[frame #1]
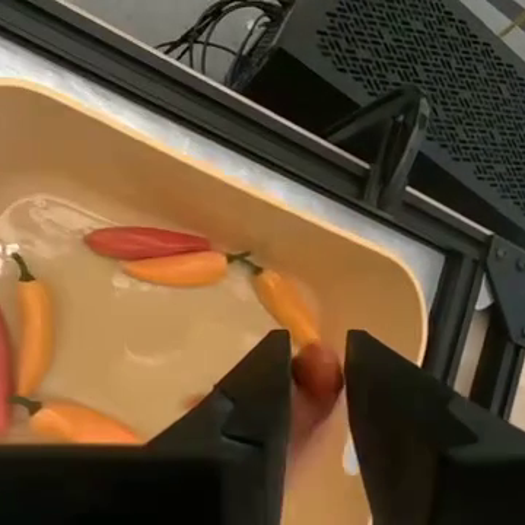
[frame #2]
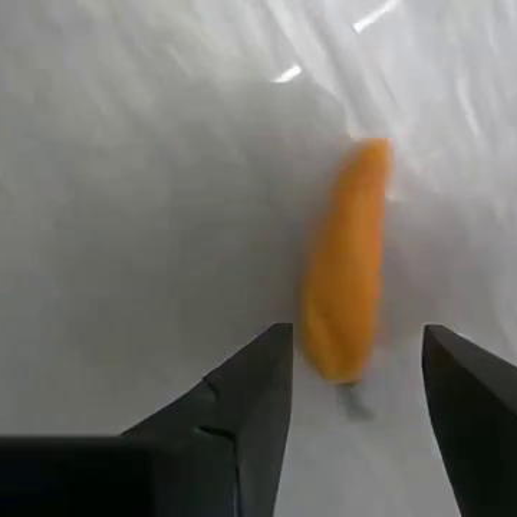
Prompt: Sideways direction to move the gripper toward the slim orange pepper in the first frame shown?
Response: left

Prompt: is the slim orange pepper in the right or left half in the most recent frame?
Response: right

